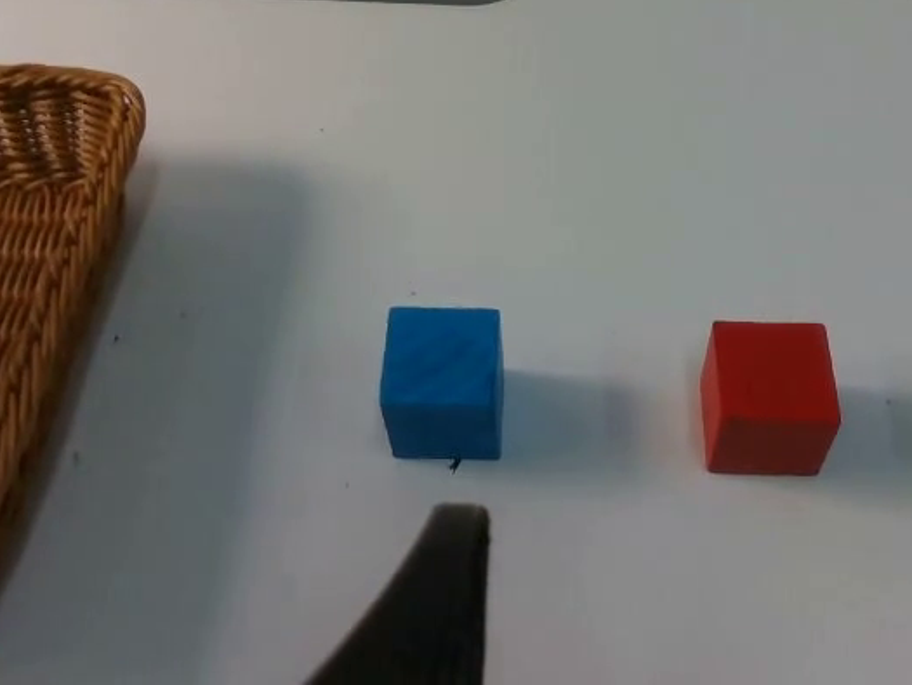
**The blue cube at 442,381 is how far from the camera (mm)?**
423

**The red cube at 768,399: how wide (mm)?**
58

**Tell me if the blue cube at 442,381 is wider than 31 mm.**
Yes.

**How far is it from the red cube at 768,399 over to the blue cube at 442,381 (mm)?**
129

